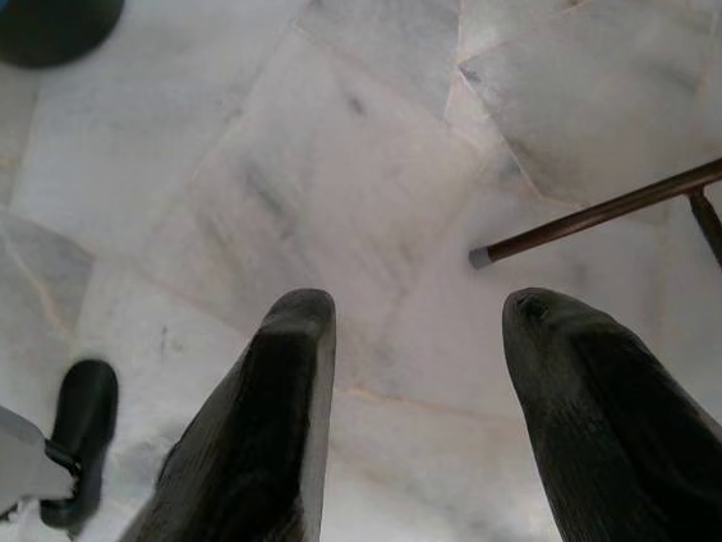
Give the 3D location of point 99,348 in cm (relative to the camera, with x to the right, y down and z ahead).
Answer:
(-33.2, 9.8, 64.1)

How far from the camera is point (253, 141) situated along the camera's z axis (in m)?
0.67

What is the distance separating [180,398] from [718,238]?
653 mm

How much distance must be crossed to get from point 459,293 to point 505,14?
380 millimetres

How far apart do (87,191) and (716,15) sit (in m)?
0.87

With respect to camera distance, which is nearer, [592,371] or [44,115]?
[592,371]

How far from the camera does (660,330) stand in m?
0.69

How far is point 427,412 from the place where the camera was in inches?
25.93

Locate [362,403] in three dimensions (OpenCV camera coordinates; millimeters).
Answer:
(1, 168, 656)

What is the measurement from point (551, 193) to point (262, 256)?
387 mm

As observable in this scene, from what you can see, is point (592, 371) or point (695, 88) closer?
point (592, 371)

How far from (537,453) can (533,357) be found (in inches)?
0.66

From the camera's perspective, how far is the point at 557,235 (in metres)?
0.59

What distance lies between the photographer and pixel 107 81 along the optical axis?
660 millimetres

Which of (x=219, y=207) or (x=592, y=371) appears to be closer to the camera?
(x=592, y=371)

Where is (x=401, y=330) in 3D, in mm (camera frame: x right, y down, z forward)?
(52, 76, 664)

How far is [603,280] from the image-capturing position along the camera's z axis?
0.68 m

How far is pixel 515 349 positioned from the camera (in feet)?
0.31

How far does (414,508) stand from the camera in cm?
65.1

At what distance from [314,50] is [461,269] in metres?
0.35

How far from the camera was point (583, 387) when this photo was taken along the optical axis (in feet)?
0.22
